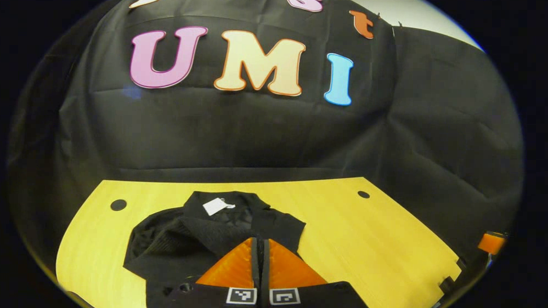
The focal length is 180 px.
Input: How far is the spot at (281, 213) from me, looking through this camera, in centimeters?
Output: 39.6
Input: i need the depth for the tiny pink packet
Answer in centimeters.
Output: tiny pink packet not found
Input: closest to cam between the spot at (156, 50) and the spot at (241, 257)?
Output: spot at (241, 257)
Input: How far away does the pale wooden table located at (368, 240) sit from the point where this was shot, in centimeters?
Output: 34.2
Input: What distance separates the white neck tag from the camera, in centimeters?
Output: 38.3
